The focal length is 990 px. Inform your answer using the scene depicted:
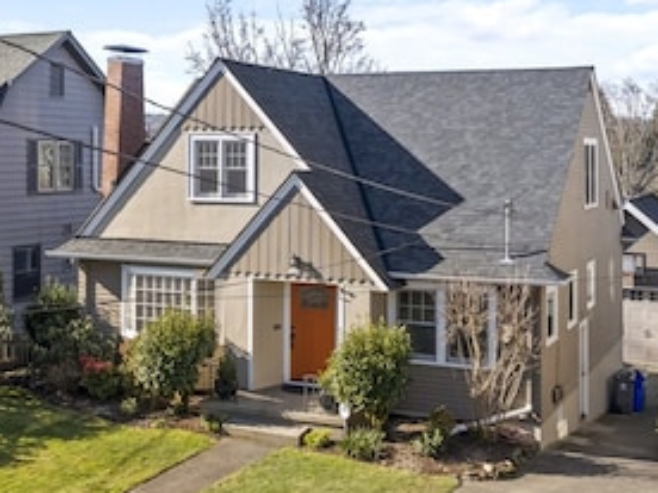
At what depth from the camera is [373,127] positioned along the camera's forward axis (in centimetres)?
2176

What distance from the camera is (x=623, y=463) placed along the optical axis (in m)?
16.5

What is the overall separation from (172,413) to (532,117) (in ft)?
30.4

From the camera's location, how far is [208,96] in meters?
20.3

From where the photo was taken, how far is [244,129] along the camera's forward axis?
19888 millimetres

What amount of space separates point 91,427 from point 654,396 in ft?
48.3

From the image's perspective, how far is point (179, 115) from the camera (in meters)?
20.3

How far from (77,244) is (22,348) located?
2.60 meters

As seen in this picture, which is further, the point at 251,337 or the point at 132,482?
the point at 251,337

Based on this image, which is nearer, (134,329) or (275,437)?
(275,437)

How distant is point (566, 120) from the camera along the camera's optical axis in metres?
19.8

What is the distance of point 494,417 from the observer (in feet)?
54.4

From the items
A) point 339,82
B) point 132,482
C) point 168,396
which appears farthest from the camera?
point 339,82

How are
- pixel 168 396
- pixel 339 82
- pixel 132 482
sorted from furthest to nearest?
1. pixel 339 82
2. pixel 168 396
3. pixel 132 482

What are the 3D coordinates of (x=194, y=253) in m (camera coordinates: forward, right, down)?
(19.75, -2.70, 0.15)

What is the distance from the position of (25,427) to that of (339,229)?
6.54 m

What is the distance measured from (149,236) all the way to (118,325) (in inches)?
78.2

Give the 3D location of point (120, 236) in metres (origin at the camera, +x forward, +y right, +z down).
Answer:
(20.97, -4.43, -0.19)

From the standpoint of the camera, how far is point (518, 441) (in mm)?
16331

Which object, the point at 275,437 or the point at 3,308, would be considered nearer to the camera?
the point at 275,437

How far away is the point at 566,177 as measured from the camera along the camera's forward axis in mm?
18858

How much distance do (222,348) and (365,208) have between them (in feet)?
13.0

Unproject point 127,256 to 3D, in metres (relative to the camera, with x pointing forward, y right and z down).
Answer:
(20.26, -4.14, 0.20)
